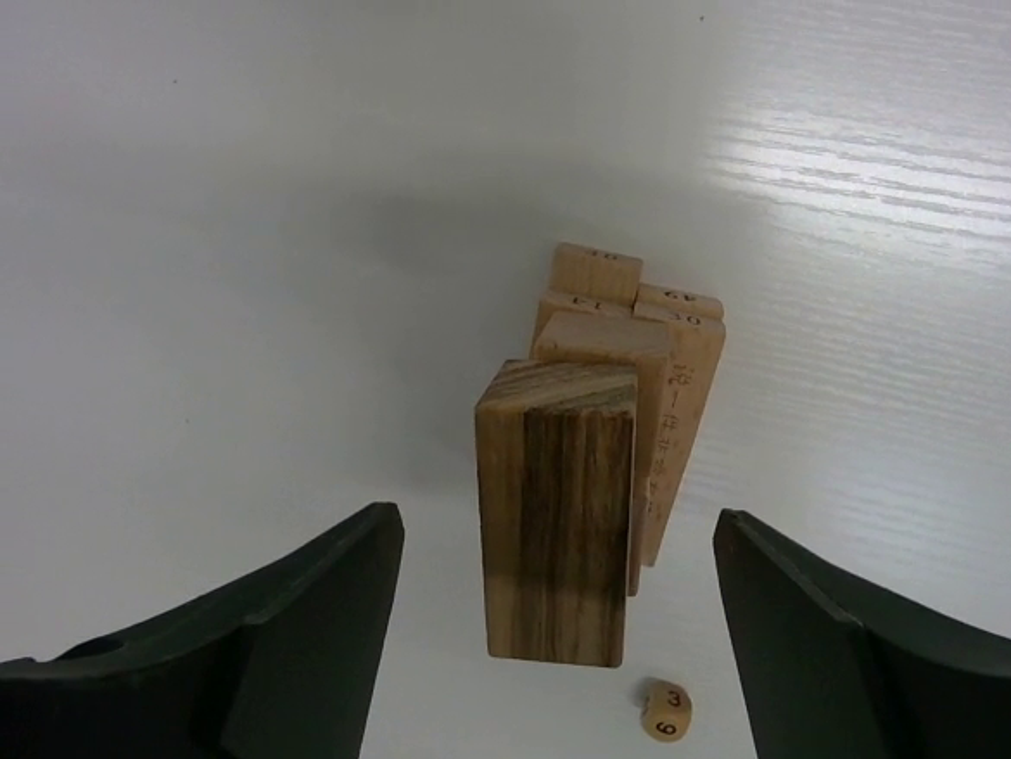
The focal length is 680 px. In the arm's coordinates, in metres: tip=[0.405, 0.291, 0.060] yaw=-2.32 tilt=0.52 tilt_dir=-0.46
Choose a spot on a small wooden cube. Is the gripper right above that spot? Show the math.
Small wooden cube: pixel (666, 718)
Where the gripper would land: (552, 522)
Gap right in the picture ≈ 0.030 m
Gap up in the picture ≈ -0.114 m
Picture right, in the arm's axes = (cos(yaw), sin(yaw)) = (cos(-2.32), sin(-2.32)) = (-0.681, -0.732)
Picture up, in the arm's axes = (-sin(yaw), cos(yaw)) = (0.732, -0.681)
Move = gap right × picture right + gap up × picture up = 0.030 × (-0.681, -0.732) + (-0.114) × (0.732, -0.681) = (-0.104, 0.056) m
Target = tip + move = (0.405, 0.291) + (-0.104, 0.056) = (0.301, 0.347) m
Distance to move = √((-0.104)² + 0.056²) = 0.118 m
Lined up (within 0.02 m)? 0.118 ≥ 0.02, so no
